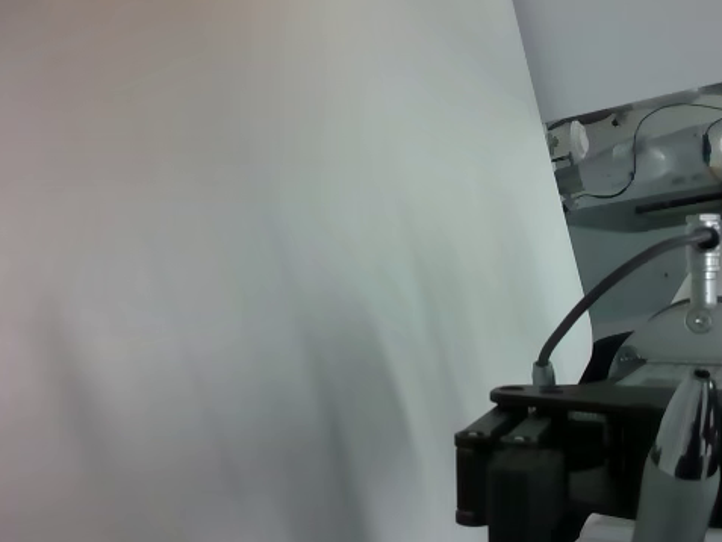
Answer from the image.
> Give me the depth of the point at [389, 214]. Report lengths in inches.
19.6 inches
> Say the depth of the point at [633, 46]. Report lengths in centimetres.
71.9 centimetres
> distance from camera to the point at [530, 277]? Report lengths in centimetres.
67.2 centimetres
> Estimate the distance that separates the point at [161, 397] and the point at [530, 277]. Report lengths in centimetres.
39.5 centimetres
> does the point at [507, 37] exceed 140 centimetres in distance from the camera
No
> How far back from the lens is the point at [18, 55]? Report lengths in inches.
11.8 inches
